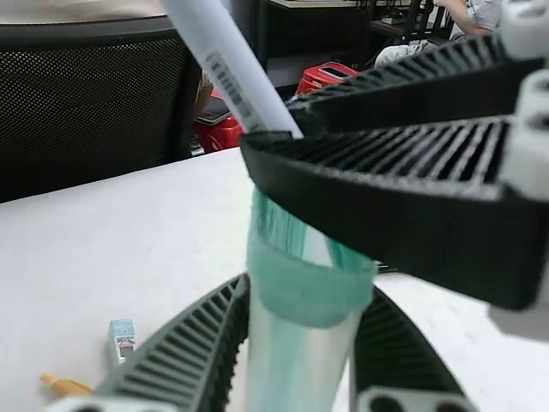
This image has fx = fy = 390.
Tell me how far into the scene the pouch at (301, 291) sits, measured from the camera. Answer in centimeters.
It's about 8.9 cm away.

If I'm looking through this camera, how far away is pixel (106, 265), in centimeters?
Depth: 36.7 cm.

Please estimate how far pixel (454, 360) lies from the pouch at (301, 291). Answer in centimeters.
Roughly 25.7 cm.

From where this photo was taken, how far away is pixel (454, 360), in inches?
11.5 in from the camera.

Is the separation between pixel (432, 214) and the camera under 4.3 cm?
No

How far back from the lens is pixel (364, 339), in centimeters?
Close to 10.0 cm.

